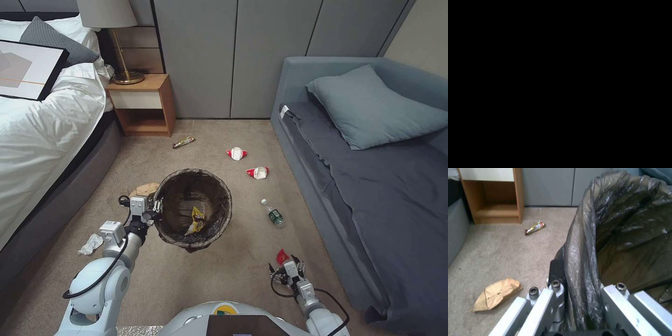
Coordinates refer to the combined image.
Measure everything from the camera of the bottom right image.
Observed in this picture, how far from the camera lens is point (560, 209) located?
124.8 cm

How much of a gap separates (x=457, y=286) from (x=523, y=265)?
320 mm

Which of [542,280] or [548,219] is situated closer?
[542,280]

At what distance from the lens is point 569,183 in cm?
118.9

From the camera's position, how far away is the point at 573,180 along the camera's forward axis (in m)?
1.175

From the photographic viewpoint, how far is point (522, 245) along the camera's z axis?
2.680ft

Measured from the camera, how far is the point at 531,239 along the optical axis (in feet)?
2.845

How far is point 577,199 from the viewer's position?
1283mm

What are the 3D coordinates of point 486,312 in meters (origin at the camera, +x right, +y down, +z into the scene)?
(-0.327, 0.193, 0.508)

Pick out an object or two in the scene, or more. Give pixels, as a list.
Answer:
- bag (625, 226)

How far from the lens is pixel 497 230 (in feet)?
2.985

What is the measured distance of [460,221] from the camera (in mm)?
743

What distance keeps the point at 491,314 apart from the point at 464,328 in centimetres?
10.0

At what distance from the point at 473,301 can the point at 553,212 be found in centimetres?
88.2

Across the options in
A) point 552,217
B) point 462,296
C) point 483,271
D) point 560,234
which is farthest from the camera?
point 552,217

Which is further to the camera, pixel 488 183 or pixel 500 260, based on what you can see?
pixel 488 183

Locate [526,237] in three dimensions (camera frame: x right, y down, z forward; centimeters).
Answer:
(-25.9, -9.8, 88.4)

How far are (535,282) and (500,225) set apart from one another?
0.583 meters
